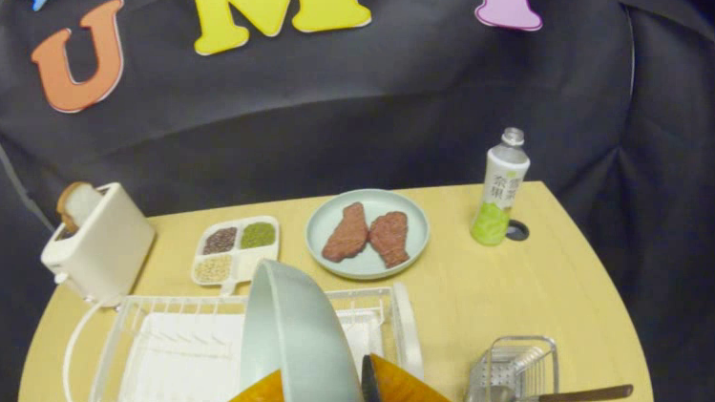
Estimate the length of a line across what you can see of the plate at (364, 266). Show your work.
Actual size ≈ 20.4 cm
Edge pixels: (305, 234), (428, 234)
Size in the image = 428 - 305 = 123 px
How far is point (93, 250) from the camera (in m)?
0.382
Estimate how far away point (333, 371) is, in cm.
9.3
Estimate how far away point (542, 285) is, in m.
0.383
